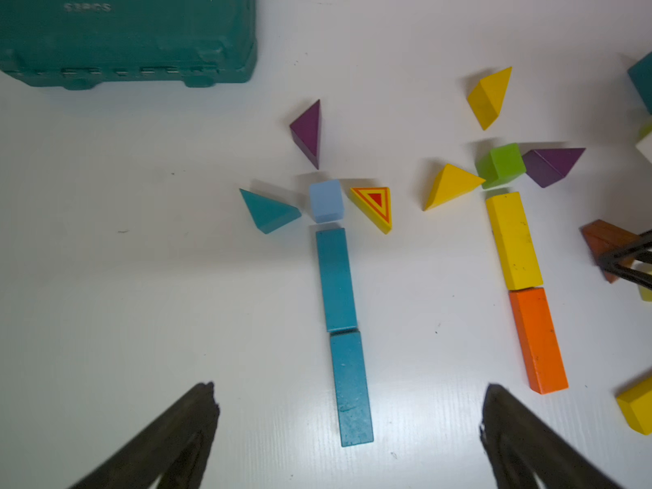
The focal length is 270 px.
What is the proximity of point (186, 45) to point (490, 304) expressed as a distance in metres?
0.368

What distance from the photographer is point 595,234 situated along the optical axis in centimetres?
25.6

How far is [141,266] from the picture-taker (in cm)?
28.5

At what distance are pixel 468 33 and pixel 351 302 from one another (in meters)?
0.319

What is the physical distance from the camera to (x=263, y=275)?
0.908ft

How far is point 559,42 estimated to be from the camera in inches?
11.71

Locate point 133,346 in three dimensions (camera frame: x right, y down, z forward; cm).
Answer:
(-17.9, 9.0, 27.4)

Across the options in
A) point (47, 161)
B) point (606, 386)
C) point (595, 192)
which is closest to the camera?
point (606, 386)

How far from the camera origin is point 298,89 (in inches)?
11.95

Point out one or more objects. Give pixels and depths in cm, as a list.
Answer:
- yellow bar (514, 239): 25.6 cm
- green cube (502, 162): 25.2 cm
- yellow wedges (450, 186): 25.4 cm
- teal bars (334, 278): 25.9 cm

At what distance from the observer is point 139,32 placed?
0.259 m

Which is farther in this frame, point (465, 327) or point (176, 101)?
point (176, 101)

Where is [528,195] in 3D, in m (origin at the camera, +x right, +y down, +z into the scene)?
(0.219, -0.049, 0.274)

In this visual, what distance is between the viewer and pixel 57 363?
27.6 cm

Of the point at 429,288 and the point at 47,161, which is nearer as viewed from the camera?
the point at 429,288

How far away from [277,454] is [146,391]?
0.433ft

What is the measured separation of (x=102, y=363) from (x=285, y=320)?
0.171 m

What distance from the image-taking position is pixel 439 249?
0.271 metres
